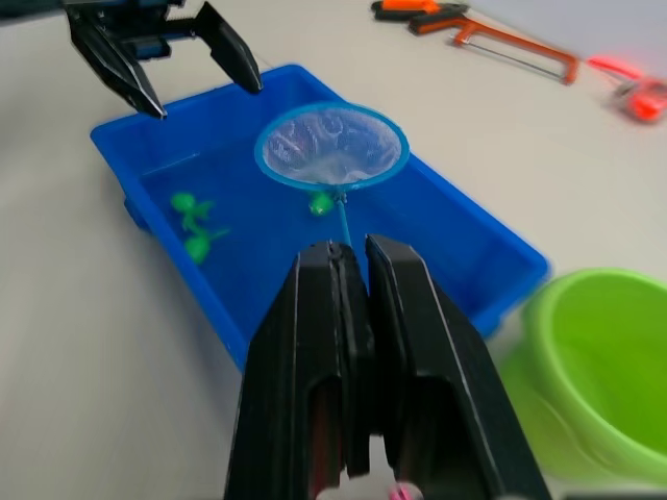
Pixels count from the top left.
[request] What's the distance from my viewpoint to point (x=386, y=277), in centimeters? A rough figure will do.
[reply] It's about 7 centimeters away.
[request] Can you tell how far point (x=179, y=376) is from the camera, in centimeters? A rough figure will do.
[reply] It's about 28 centimeters away.
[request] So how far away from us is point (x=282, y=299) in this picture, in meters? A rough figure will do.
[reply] About 0.07 meters.
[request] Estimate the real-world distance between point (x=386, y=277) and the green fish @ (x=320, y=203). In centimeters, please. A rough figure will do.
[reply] Straight line: 27 centimeters.
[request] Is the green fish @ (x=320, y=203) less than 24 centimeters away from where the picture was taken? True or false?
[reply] false
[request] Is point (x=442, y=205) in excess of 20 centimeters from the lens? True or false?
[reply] true
